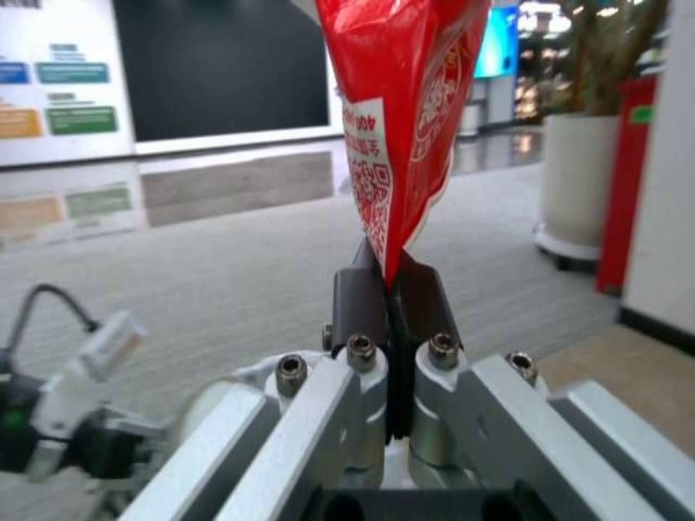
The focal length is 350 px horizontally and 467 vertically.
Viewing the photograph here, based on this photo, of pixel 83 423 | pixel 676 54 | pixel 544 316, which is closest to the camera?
pixel 83 423

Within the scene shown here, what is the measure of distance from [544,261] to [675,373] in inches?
27.17

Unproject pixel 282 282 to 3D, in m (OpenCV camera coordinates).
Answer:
(-0.296, 0.078, 1.583)

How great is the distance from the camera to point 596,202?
4.668 feet

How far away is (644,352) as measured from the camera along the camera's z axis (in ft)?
3.356

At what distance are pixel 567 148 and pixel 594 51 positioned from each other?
31.9cm

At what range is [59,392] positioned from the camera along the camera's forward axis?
0.822 feet

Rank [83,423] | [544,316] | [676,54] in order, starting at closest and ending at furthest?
[83,423] < [676,54] < [544,316]

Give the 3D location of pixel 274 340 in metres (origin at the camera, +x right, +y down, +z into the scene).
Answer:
(-0.253, 0.209, 1.207)

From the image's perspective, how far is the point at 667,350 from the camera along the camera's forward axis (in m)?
1.020

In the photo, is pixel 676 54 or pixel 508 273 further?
pixel 508 273

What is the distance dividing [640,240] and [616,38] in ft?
2.263

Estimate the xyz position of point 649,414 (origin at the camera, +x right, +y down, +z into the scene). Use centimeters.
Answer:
(72.4, 28.2, 83.9)

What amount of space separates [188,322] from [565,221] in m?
1.589

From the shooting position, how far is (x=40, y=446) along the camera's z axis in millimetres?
236

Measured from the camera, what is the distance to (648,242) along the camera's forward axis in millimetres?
1070

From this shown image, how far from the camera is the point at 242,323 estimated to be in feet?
4.285

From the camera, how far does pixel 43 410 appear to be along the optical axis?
240 mm

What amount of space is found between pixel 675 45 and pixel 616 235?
501 mm

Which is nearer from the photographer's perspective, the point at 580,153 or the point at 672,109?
the point at 672,109

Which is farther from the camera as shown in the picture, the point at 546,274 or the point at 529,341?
the point at 546,274

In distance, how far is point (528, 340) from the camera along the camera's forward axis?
44.39 inches

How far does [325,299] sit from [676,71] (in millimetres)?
1201
